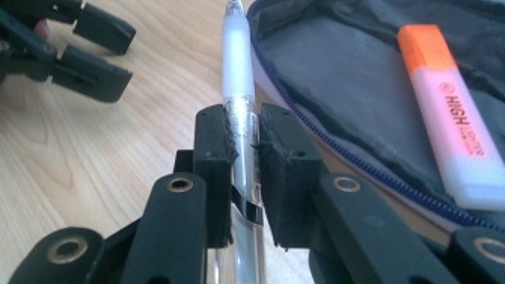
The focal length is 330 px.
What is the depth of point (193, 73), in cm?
23.6
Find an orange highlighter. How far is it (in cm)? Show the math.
Pixel: (478, 183)
Edge pixels: (426, 132), (475, 108)
Span in pixels = sqrt((475 - 426)^2 + (132 - 108)^2) = 55 px
Real span ≈ 2.6 cm
Distance = focal length * real span / span in pixels = 330 * 2.6 / 55 = 15.6 cm
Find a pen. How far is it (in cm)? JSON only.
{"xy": [238, 91], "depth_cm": 9.7}
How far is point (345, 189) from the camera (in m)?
0.07
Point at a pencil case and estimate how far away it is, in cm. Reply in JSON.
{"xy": [329, 71], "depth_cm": 21.4}
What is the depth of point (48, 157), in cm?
19.6
